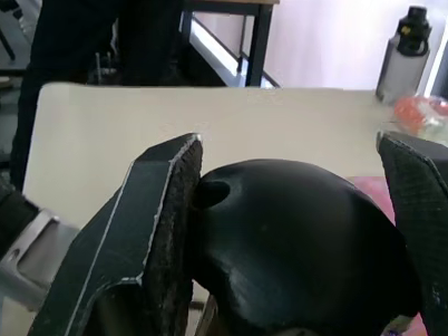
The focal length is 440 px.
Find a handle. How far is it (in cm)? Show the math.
Location: (298, 250)
Endpoints: (187, 236), (420, 290)
Size in the image = √((420 - 187)² + (290 - 236)²) = 239 px
Physical size ≈ 4.2 cm
Depth = focal length × physical size / size in the image = 440 × 4.2 / 239 = 7.7 cm
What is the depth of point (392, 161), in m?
0.09
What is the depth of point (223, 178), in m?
0.09
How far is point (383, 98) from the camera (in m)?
0.93
